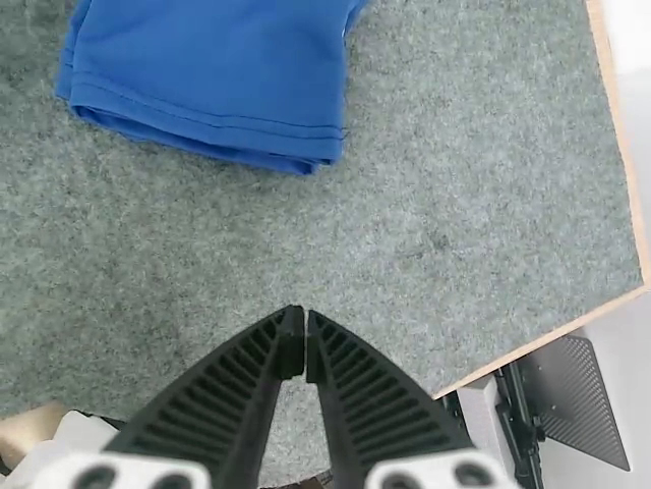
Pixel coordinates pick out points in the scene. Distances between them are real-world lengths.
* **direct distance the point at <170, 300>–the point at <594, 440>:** 856 millimetres
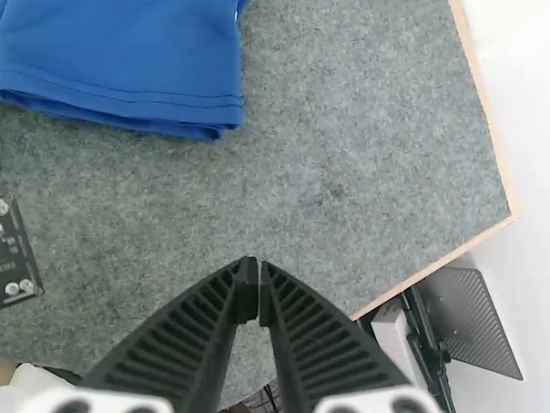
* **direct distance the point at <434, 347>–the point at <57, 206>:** 911 millimetres
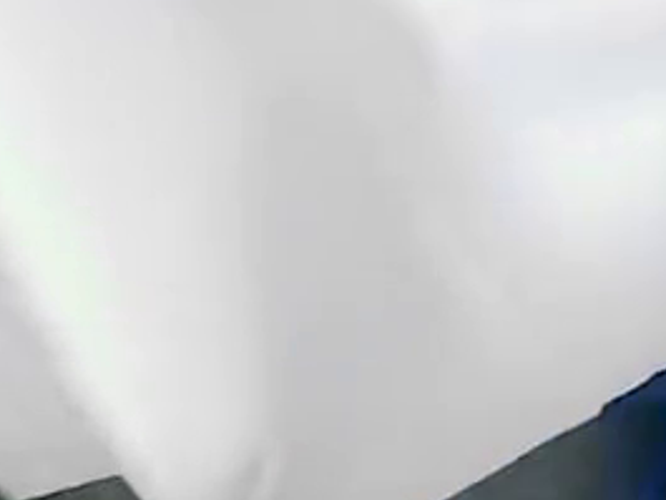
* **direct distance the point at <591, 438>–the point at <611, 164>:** 67 millimetres
